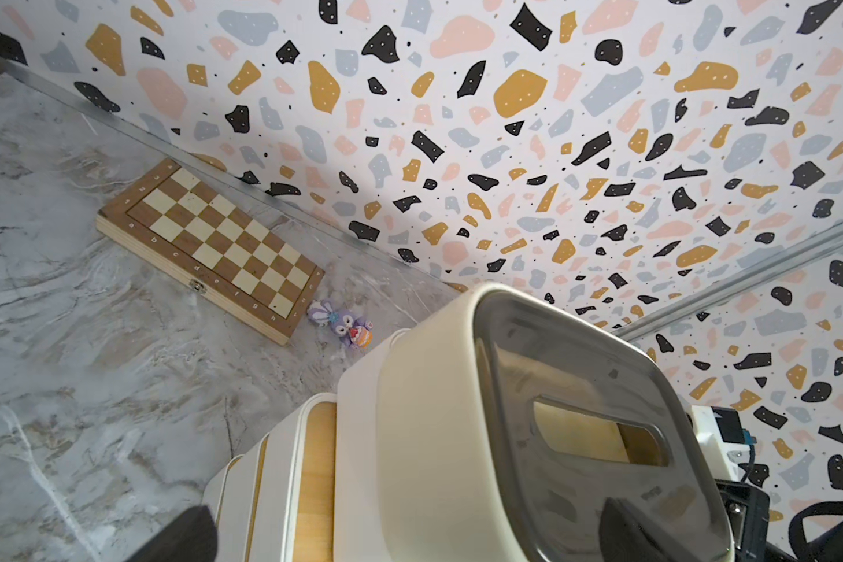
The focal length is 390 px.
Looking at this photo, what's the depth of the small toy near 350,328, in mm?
554 mm.

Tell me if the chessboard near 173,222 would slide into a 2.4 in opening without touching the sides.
No.

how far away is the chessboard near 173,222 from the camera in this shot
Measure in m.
0.460 m.

